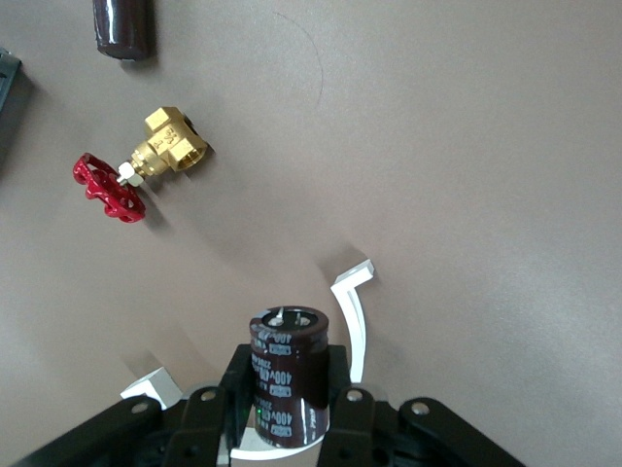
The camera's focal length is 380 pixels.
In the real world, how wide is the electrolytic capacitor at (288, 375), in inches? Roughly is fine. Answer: I'd put it at 1 inch.
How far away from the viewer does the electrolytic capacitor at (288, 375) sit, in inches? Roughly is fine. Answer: Around 5 inches.
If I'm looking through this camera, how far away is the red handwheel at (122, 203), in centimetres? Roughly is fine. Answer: About 23 centimetres from the camera.
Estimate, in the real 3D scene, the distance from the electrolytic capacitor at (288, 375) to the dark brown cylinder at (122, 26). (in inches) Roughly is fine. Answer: roughly 9 inches
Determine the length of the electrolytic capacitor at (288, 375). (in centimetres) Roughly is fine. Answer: That's around 5 centimetres.
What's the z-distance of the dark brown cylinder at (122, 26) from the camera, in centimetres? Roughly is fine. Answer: Depth: 23 centimetres.
